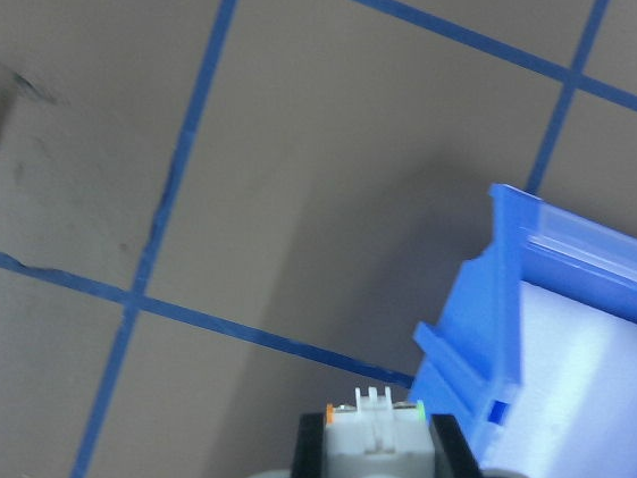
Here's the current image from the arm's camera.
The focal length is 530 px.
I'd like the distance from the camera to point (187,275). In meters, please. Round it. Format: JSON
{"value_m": 0.36}

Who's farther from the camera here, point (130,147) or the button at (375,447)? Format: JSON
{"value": "point (130,147)"}

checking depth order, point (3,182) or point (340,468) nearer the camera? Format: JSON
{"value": "point (340,468)"}

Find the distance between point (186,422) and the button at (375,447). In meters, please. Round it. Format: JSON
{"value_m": 0.26}

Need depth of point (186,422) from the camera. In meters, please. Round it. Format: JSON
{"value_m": 0.37}

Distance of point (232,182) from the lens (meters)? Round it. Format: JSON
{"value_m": 0.35}

